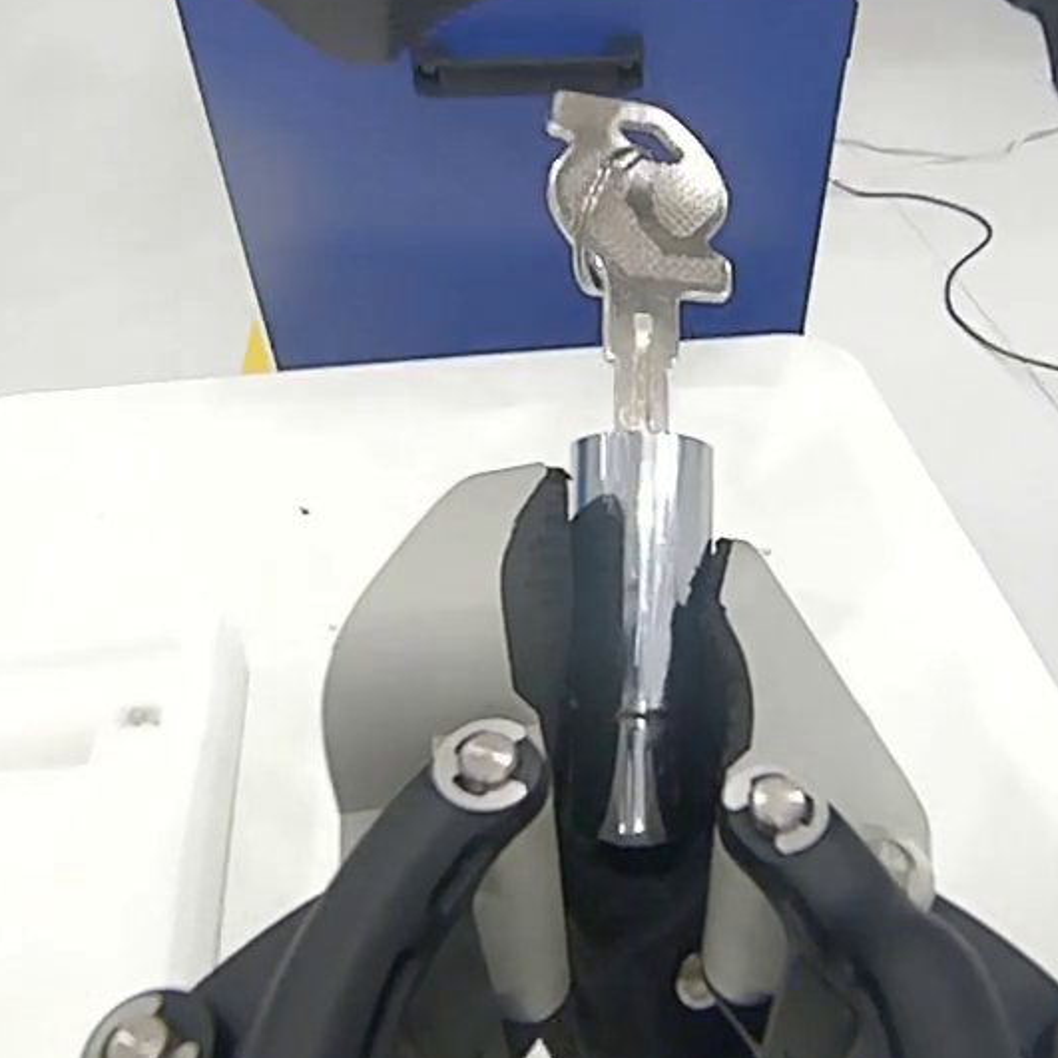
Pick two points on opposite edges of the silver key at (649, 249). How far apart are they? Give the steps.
Real size ≈ 2.1 cm
Endpoints: (576, 272), (715, 229)
Size in the image = √((715 - 576)² + (272 - 229)²) = 145 px
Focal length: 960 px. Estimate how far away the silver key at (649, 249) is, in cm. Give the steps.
Distance = focal length · real size / size in the image = 960 · 2.1 / 145 = 13.9 cm
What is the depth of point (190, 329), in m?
1.722
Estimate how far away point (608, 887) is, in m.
0.108
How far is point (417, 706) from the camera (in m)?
0.095
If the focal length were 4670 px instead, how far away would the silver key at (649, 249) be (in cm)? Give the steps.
Distance = focal length · real size / size in the image = 4670 · 2.1 / 145 = 67.6 cm
